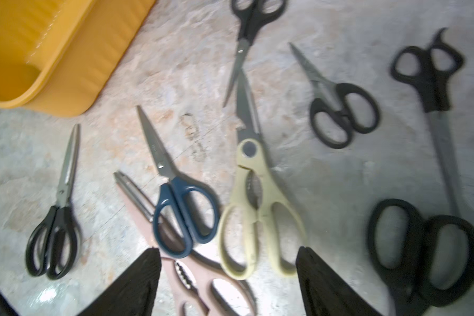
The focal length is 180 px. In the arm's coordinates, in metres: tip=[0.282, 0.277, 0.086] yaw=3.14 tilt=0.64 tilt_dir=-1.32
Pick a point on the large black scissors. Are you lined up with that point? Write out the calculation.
Large black scissors: at (253, 17)
Going straight down, the gripper lands at: (240, 226)
Offset right in the picture ≈ 0.017 m
Offset up in the picture ≈ 0.210 m
Picture right, in the arm's axes = (cos(yaw), sin(yaw)) = (cos(3.14), sin(3.14)) = (-1.000, 0.002)
Picture up, in the arm's axes = (-sin(yaw), cos(yaw)) = (-0.002, -1.000)
Move = offset right · picture right + offset up · picture up = 0.017 · (-1.000, 0.002) + 0.210 · (-0.002, -1.000) = (-0.017, -0.210) m
New position = tip + move = (0.282, 0.277) + (-0.017, -0.210) = (0.265, 0.067) m
Length of the move = √((-0.017)² + (-0.210)²) = 0.211 m
Lined up (within 0.02 m)? 0.211 ≥ 0.02, so no
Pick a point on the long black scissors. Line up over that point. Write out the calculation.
Long black scissors: at (415, 294)
Going straight down, the gripper lands at: (240, 226)
Offset right in the picture ≈ 0.134 m
Offset up in the picture ≈ -0.041 m
Picture right, in the arm's axes = (cos(yaw), sin(yaw)) = (cos(3.14), sin(3.14)) = (-1.000, 0.002)
Picture up, in the arm's axes = (-sin(yaw), cos(yaw)) = (-0.002, -1.000)
Move = offset right · picture right + offset up · picture up = 0.134 · (-1.000, 0.002) + (-0.041) · (-0.002, -1.000) = (-0.134, 0.041) m
New position = tip + move = (0.282, 0.277) + (-0.134, 0.041) = (0.148, 0.318) m
Length of the move = √((-0.134)² + 0.041²) = 0.140 m
Lined up before the move (within 0.02 m)? 0.140 ≥ 0.02, so no
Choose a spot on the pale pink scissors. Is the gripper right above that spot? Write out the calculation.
Pale pink scissors: at (203, 300)
Going straight down, the gripper lands at: (240, 226)
Offset right in the picture ≈ -0.035 m
Offset up in the picture ≈ -0.065 m
Picture right, in the arm's axes = (cos(yaw), sin(yaw)) = (cos(3.14), sin(3.14)) = (-1.000, 0.002)
Picture up, in the arm's axes = (-sin(yaw), cos(yaw)) = (-0.002, -1.000)
Move = offset right · picture right + offset up · picture up = -0.035 · (-1.000, 0.002) + (-0.065) · (-0.002, -1.000) = (0.035, 0.065) m
New position = tip + move = (0.282, 0.277) + (0.035, 0.065) = (0.317, 0.342) m
Length of the move = √(0.035² + 0.065²) = 0.074 m
Lined up (within 0.02 m)? 0.074 ≥ 0.02, so no
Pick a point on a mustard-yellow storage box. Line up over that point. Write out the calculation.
Mustard-yellow storage box: at (45, 48)
Going straight down, the gripper lands at: (240, 226)
Offset right in the picture ≈ -0.274 m
Offset up in the picture ≈ 0.213 m
Picture right, in the arm's axes = (cos(yaw), sin(yaw)) = (cos(3.14), sin(3.14)) = (-1.000, 0.002)
Picture up, in the arm's axes = (-sin(yaw), cos(yaw)) = (-0.002, -1.000)
Move = offset right · picture right + offset up · picture up = -0.274 · (-1.000, 0.002) + 0.213 · (-0.002, -1.000) = (0.274, -0.214) m
New position = tip + move = (0.282, 0.277) + (0.274, -0.214) = (0.556, 0.063) m
Length of the move = √(0.274² + (-0.214)²) = 0.348 m
Lined up before the move (within 0.02 m)? 0.348 ≥ 0.02, so no
